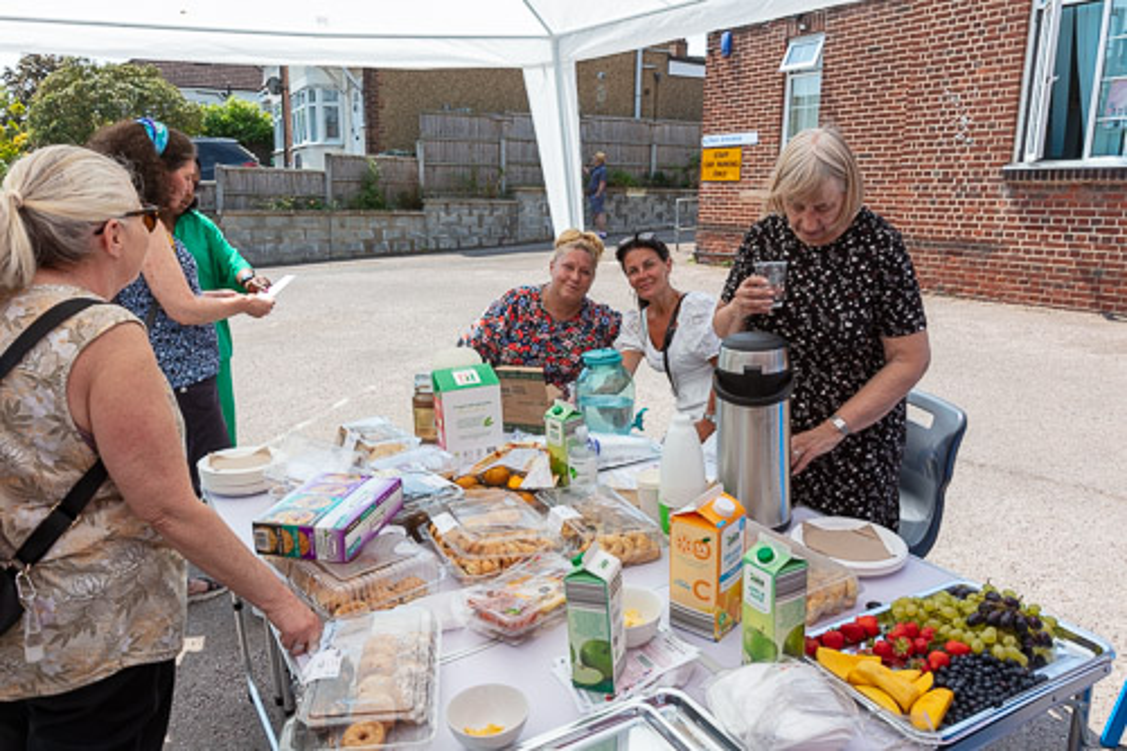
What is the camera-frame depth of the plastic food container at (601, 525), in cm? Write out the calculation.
Edge pixels: (547, 514), (664, 537)
Physical size across the line of sight ≈ 30.8 cm
Size in pixels = √((664 - 547)² + (537 - 514)²) = 119 px
Focal length ≈ 740 px
Depth = focal length · physical size / size in pixels = 740 · 30.8 / 119 = 191.5 cm
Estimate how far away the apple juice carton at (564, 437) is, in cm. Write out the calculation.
Edge pixels: (561, 399), (567, 486)
Physical size across the line of sight ≈ 26.2 cm
Size in pixels = √((567 - 561)² + (486 - 399)²) = 87 px
Depth = focal length · physical size / size in pixels = 740 · 26.2 / 87 = 222.9 cm
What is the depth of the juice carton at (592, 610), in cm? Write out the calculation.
Edge pixels: (594, 544), (601, 694)
Physical size across the line of sight ≈ 26.3 cm
Size in pixels = √((601 - 594)² + (694 - 544)²) = 150 px
Depth = focal length · physical size / size in pixels = 740 · 26.3 / 150 = 129.7 cm
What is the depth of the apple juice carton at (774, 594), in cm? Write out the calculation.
Edge pixels: (776, 540), (772, 662)
Physical size across the line of sight ≈ 21.5 cm
Size in pixels = √((776 - 772)² + (662 - 540)²) = 122 px
Depth = focal length · physical size / size in pixels = 740 · 21.5 / 122 = 130.4 cm
